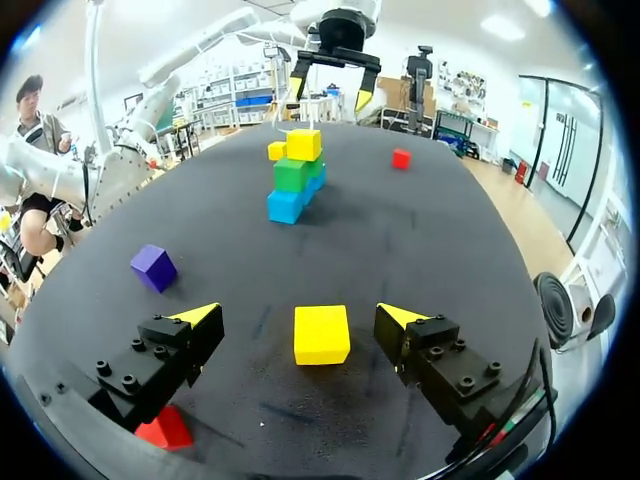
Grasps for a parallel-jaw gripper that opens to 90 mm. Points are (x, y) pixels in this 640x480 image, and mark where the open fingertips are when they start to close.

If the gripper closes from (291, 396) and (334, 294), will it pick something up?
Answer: Yes

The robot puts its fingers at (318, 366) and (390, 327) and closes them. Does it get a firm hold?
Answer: No

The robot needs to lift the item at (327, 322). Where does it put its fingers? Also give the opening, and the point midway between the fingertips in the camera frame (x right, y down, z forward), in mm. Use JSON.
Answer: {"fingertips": [[280, 343], [358, 340]], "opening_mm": 50, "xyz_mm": [9, 71, 121]}

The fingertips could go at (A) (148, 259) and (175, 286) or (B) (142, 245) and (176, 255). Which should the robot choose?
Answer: A

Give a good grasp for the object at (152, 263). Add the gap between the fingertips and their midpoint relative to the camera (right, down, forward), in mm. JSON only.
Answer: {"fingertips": [[134, 273], [185, 276]], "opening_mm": 68, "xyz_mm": [-141, 41, 162]}

